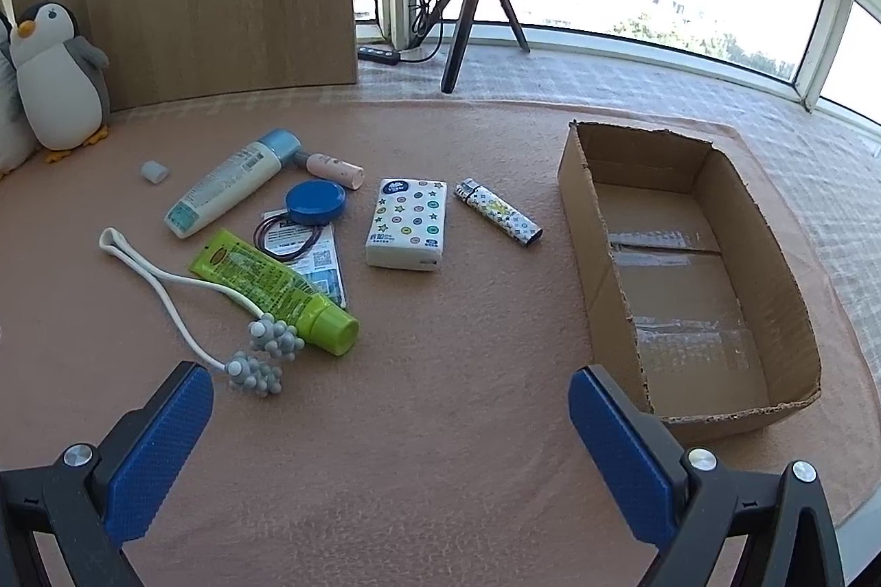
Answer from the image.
Query: Keeping the green tube where it is, which way must the patterned lighter be moved to reach it, right or left?
Result: Left
Query: Down or up: in the picture, where is the green tube compared with the small translucent cap at 153,171?
Result: Down
Query: Which way across the photo must the patterned lighter be dragged so that it reaches the small translucent cap at 153,171? Answer right or left.
Result: Left
Query: Given the small translucent cap at 153,171, is the tissue pack left or right of it in the image?
Result: Right
Query: Pretend the robot grabs the blue round tin at 314,202 and brings it to the open cardboard box at 594,248. Does the gripper carry it left or right in the frame?
Result: Right
Query: Is the tissue pack narrow enough relative to a 22 mm gripper opening?
Result: No
Query: Keeping the open cardboard box at 594,248 where it is, which way must the white-and-blue bottle at 229,190 be moved to reach it, right or left?
Result: Right
Query: So to get the small translucent cap at 153,171 to the open cardboard box at 594,248, are we moving it closer to the camera or farther from the camera?
Result: Closer
